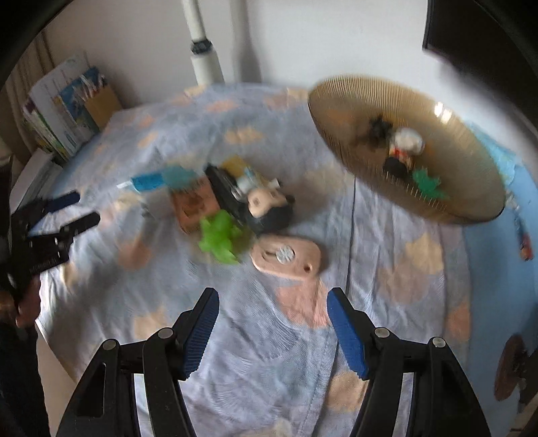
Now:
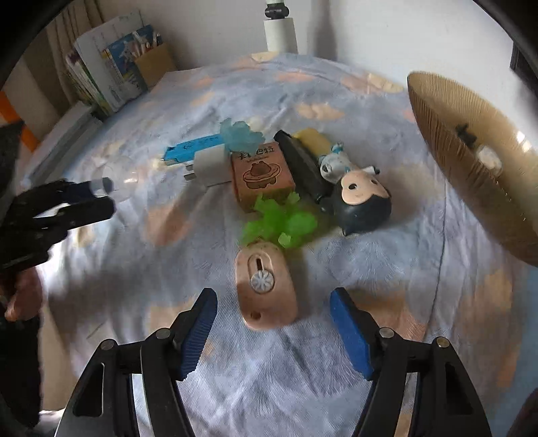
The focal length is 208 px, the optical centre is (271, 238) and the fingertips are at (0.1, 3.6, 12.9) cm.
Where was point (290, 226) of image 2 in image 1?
[223, 237]
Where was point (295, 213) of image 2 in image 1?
[222, 228]
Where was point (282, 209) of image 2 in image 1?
[213, 227]
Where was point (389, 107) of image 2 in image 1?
[306, 116]
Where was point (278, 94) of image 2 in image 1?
[207, 127]
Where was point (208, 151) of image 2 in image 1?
[156, 192]
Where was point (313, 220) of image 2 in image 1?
[238, 230]
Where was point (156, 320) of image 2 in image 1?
[141, 329]
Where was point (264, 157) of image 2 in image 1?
[197, 190]
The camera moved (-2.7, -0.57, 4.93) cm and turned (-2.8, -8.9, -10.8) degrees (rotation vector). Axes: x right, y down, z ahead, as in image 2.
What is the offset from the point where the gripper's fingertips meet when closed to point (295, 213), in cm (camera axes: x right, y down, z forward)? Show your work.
Same point in image 1: (222, 228)
Lens distortion: small
Without the rotation = (222, 228) rotated by (2.8, 8.9, 10.8) degrees = (258, 212)
Disparity in x = 258 − 295 = -37 px
Pixels from centre = 258 − 271 = -13 px
Depth = (focal length × move right − pixels from centre × move ahead) / disparity = (208 × (-2.7) − (-13) × 4.93) / (-37) = (-561.6 − (-64.09)) / (-37) = -497.51 / (-37) = 13.4 cm
Right of the camera = (x − centre x) × depth / focal length = (295 − 271) × 13.4 / 208 = 1.5 cm
Down from the camera = (y − centre y) × depth / focal length = (213 − 238) × 13.4 / 208 = -1.6 cm
Offset = (right, down, depth) − fingertips = (1.5, -1.6, 13.4) − (0.1, 3.6, 12.9) = (1.4, -5.2, 0.5) cm
Between the fingers? no
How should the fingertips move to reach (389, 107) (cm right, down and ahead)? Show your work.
Same point in image 1: (306, 116)
Lens distortion: too large to triangulate
Estimated depth ≈ 19.7 cm
Right of the camera ≈ 15.5 cm
Down from the camera ≈ -17.1 cm
Offset = (right, down, depth) − fingertips = (15.5, -17.1, 19.7) − (0.1, 3.6, 12.9) = (15.4, -20.7, 6.8) cm
Between the fingers? no
